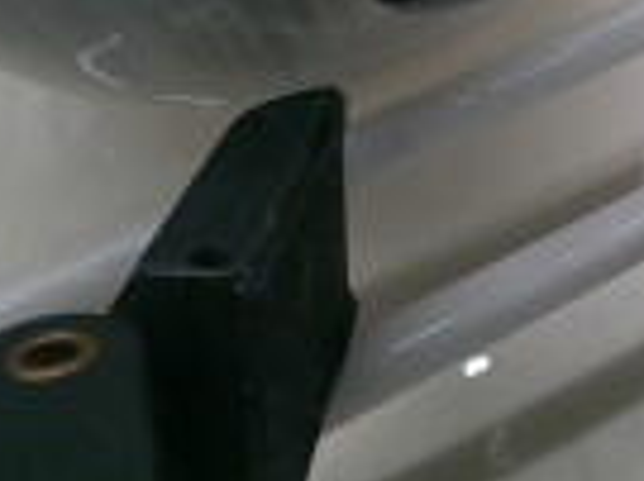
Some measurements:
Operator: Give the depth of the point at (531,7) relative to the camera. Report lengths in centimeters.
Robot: 14.9 cm
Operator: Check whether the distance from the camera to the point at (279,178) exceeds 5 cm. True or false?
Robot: true
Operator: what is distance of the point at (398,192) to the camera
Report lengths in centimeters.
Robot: 14.3 cm
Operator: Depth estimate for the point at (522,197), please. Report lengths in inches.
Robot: 5.4 in
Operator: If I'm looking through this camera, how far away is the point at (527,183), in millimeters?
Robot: 138 mm
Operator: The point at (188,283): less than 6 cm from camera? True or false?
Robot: false
